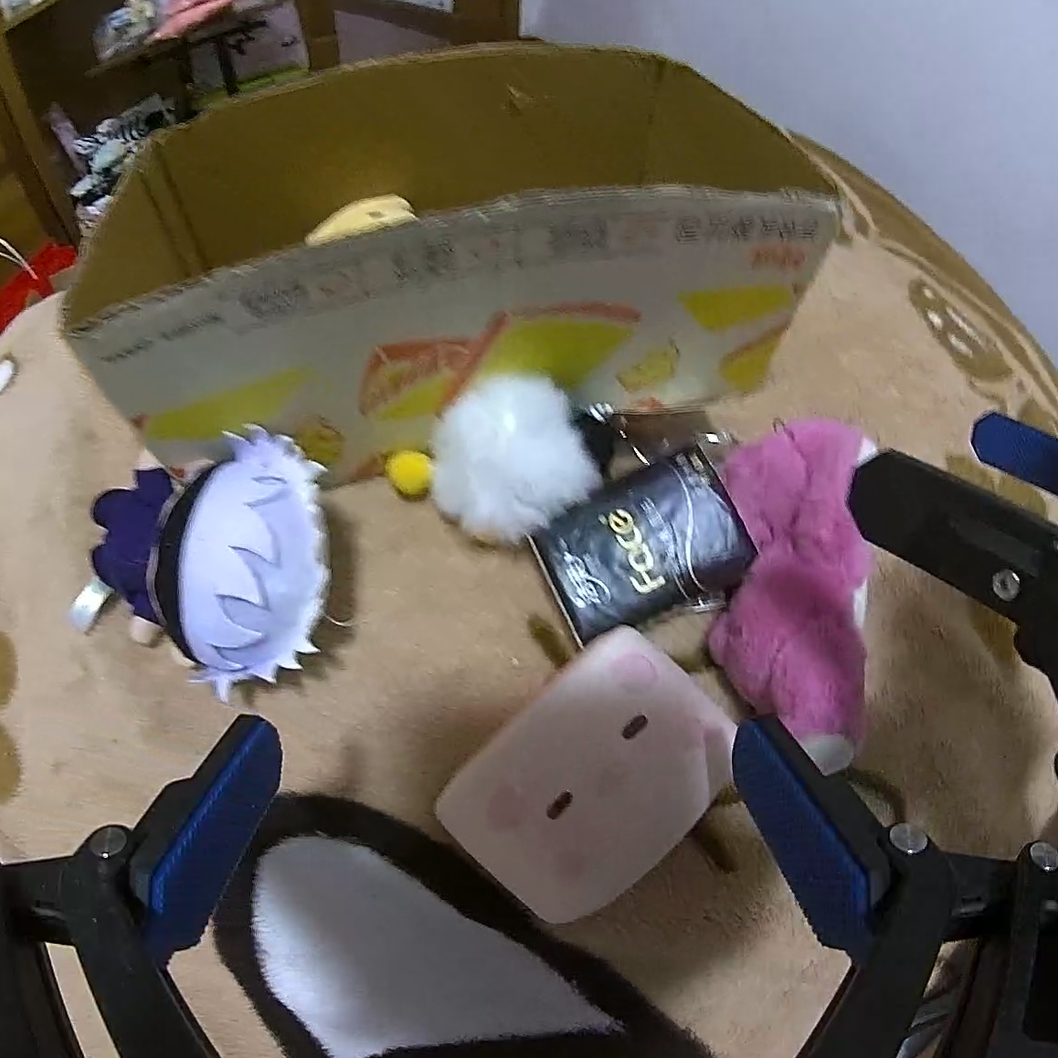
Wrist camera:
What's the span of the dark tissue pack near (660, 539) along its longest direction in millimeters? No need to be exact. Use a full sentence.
Measured along its longest side, the dark tissue pack near (660, 539) is about 64 millimetres.

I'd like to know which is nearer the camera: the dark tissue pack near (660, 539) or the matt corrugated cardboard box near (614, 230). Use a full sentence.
For the dark tissue pack near (660, 539) versus the matt corrugated cardboard box near (614, 230), closer to the camera is the matt corrugated cardboard box.

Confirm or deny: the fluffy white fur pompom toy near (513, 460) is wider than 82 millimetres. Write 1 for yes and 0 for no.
0

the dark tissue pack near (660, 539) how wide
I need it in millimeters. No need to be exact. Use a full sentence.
The dark tissue pack near (660, 539) is approximately 44 millimetres in width.

